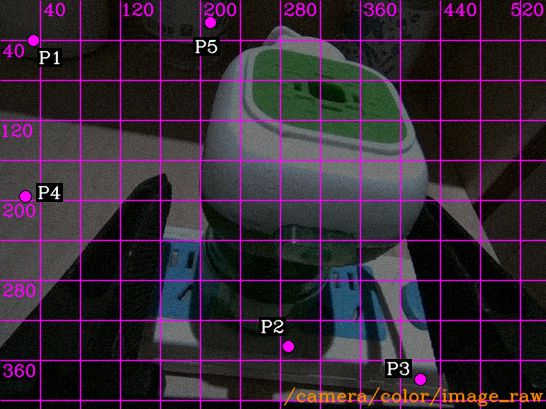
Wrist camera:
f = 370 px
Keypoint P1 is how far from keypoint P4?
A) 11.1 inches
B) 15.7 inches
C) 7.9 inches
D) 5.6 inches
D)
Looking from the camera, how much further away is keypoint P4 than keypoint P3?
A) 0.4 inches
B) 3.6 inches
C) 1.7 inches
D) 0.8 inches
C)
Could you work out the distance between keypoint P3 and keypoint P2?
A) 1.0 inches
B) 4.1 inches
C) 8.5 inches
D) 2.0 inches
D)
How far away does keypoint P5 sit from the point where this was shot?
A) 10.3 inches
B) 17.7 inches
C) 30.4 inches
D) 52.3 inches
A)
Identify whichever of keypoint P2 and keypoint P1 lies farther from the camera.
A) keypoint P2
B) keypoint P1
B)
